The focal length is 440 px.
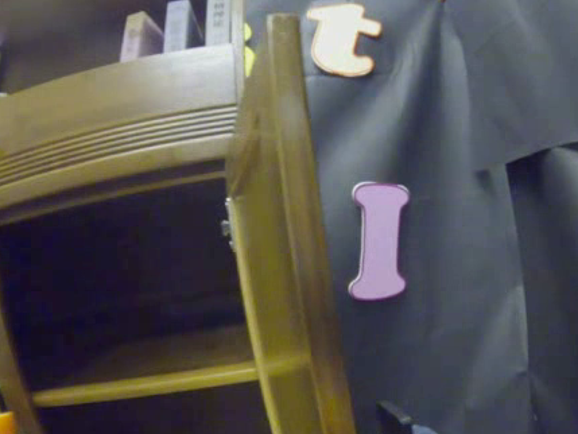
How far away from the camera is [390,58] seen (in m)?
1.140

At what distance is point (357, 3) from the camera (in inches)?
49.23

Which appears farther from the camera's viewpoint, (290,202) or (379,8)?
(379,8)

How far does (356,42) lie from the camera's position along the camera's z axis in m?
1.176

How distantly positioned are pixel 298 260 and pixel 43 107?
42.9 centimetres

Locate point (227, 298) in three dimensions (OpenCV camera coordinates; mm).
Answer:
(-103, 146, 689)

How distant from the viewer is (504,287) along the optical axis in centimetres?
86.3

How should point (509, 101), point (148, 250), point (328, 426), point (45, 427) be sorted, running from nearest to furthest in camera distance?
point (328, 426), point (45, 427), point (148, 250), point (509, 101)

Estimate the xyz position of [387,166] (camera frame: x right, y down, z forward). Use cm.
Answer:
(22.2, -13.8, 98.6)

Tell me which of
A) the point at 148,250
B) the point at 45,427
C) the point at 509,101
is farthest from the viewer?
the point at 509,101

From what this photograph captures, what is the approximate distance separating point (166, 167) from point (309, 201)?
0.988 feet

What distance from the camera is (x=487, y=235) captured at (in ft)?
2.969

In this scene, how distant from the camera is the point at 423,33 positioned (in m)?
1.176

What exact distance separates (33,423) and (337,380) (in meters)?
0.415

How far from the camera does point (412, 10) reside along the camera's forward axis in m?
1.227

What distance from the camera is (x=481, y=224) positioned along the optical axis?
3.006 feet

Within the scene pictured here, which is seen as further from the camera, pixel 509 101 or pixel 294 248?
pixel 509 101

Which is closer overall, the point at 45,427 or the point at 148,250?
the point at 45,427

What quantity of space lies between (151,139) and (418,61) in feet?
3.150

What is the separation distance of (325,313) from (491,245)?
2.907 ft

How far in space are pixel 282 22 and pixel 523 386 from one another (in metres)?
0.965

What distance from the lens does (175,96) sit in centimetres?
41.7

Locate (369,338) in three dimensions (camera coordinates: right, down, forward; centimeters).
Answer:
(16.2, 27.9, 83.1)
